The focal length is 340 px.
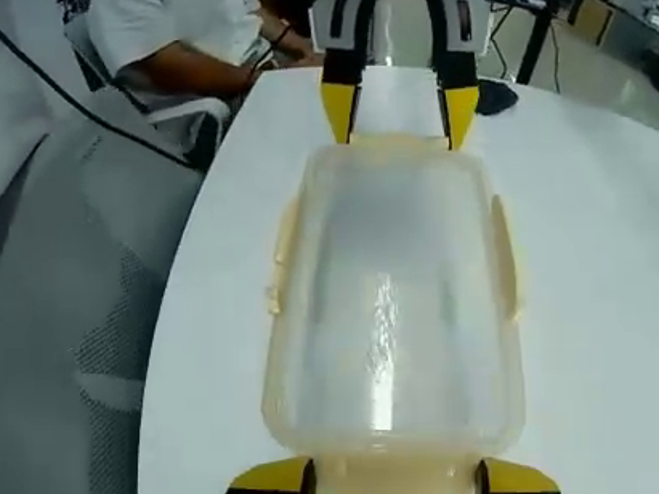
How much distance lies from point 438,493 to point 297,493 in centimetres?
5.6

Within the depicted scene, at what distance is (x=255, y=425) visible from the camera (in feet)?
0.722

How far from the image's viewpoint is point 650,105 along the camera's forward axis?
76.38 inches

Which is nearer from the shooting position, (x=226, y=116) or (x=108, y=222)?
(x=108, y=222)

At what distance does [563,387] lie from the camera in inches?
8.16

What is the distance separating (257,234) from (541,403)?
28.8 centimetres

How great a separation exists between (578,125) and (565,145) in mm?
88

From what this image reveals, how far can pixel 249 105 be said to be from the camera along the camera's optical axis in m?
0.455

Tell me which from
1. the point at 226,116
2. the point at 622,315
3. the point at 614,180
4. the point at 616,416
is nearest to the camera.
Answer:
the point at 616,416

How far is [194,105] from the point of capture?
0.653 metres

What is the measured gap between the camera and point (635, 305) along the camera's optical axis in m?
0.237

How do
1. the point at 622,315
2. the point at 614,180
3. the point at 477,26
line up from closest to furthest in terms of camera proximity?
the point at 477,26
the point at 622,315
the point at 614,180

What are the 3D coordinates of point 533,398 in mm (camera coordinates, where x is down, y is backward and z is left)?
(115, -207, -155)

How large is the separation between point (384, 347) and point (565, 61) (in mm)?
3367

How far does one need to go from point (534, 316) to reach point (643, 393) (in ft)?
0.471

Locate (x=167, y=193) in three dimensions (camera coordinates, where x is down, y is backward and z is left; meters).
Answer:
(-0.064, -0.344, 0.181)

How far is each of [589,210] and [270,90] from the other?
1.527 feet

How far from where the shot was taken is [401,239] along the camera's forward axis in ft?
0.712

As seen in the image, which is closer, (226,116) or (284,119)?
(284,119)

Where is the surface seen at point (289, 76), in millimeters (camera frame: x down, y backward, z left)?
(-277, -498, 74)

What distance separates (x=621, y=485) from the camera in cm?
14.6

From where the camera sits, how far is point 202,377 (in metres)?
0.244

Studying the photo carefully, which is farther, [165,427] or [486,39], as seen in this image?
[165,427]
